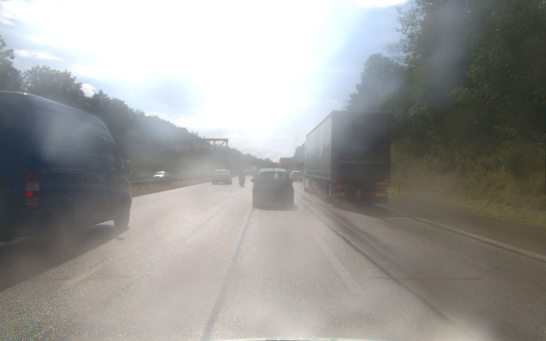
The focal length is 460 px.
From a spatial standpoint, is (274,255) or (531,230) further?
(531,230)

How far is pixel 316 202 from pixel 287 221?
8.16 m

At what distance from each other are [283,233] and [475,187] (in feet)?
59.8

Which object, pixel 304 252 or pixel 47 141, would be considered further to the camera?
pixel 304 252

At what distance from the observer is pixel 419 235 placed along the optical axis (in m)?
11.0

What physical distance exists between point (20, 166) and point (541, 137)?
2384 cm

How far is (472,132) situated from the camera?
35537mm

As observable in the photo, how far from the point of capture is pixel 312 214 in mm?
16033

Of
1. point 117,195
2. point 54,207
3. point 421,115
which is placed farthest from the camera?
point 421,115

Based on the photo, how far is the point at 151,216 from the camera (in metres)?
15.0

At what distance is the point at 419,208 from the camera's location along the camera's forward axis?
18.9m

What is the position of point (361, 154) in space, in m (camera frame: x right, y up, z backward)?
(3.54, 0.53, -19.30)

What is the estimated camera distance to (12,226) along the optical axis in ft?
21.3

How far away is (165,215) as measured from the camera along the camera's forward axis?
14983mm

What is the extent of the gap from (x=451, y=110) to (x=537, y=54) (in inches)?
512

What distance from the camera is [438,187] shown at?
30684mm

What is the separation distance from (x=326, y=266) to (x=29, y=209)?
461 centimetres

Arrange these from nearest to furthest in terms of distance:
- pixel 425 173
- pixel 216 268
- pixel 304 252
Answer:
pixel 216 268 → pixel 304 252 → pixel 425 173

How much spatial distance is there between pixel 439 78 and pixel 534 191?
682 inches

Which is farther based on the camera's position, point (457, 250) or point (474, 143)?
point (474, 143)

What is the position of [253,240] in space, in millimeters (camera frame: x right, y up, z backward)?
(-529, -1503, -9954)

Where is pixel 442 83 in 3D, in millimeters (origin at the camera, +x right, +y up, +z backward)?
(12789, 6234, -35602)

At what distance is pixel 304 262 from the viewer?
7.57 meters
